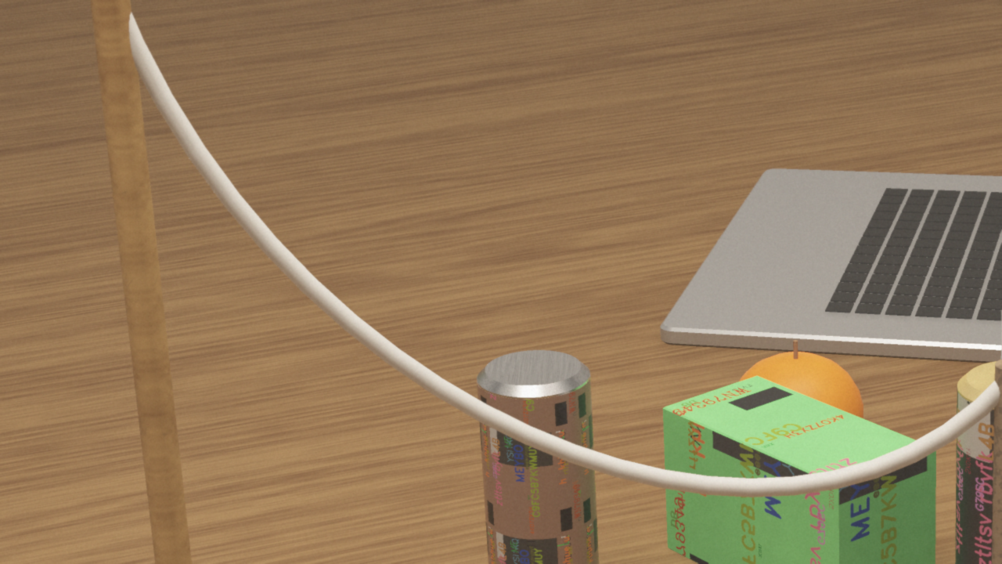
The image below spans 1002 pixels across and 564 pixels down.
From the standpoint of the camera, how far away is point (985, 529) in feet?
3.424

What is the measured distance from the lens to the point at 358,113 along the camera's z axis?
205.1cm

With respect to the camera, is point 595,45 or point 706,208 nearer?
point 706,208

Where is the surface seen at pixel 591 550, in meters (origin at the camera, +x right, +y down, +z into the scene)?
(0.043, 0.127, 1.103)

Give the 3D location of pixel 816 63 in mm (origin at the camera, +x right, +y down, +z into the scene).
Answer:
(287, -199, 2128)

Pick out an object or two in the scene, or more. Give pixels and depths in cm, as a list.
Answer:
- laptop (853, 269): 155.4 cm

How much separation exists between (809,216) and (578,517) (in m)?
0.627

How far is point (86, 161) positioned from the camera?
1954 mm

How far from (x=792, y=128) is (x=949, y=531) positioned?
0.770 metres

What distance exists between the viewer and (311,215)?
1.778 meters

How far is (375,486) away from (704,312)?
29.8cm

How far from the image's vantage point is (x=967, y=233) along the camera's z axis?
1612 millimetres

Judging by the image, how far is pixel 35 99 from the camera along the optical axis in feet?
7.094

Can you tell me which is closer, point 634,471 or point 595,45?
point 634,471

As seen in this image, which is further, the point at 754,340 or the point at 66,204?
the point at 66,204

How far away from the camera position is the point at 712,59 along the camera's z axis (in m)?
2.163

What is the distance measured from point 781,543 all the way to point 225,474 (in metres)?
0.355

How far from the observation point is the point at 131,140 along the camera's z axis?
0.870m
